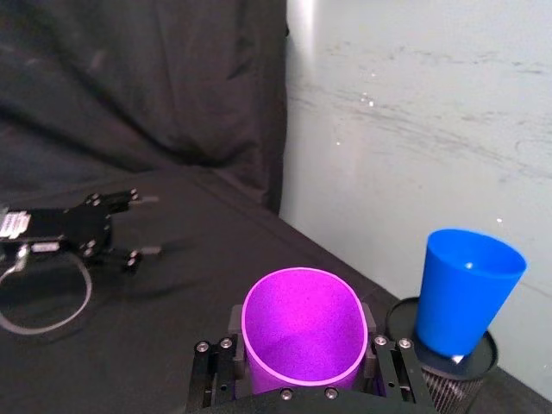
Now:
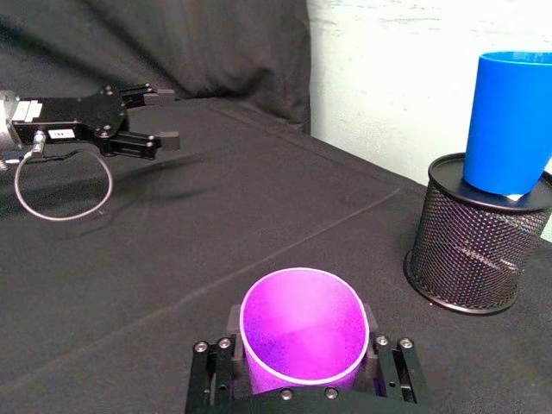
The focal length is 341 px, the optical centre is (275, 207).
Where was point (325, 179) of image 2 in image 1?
hidden
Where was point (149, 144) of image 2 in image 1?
[131, 261]
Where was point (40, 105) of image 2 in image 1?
[27, 218]
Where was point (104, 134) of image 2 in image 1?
[88, 252]
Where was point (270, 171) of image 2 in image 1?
[246, 265]
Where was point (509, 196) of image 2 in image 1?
[453, 357]
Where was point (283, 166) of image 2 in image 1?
[259, 260]
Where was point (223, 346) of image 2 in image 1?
on the gripper
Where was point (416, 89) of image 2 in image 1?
[386, 176]
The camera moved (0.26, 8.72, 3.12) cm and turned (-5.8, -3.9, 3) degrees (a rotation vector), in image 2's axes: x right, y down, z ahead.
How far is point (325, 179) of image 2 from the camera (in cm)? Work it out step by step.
In image 1: hidden, so can't triangulate
Depth by eye ~ 45.4 cm
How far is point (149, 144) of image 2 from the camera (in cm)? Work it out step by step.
In image 1: (131, 261)
Lens distortion: small
Without the rotation = (131, 261) rotated by (5.8, 3.9, -3) degrees = (161, 232)
Parallax in y = 232 - 144 = 88 px
Pixels from centre = 232 - 207 = 25 px
Depth = (focal length * move down - pixels from centre * move ahead) / parallax = (341 * 8.72 - 25 * 3.12) / 88 = (2973.52 - 78) / 88 = 2895.52 / 88 = 32.9 cm
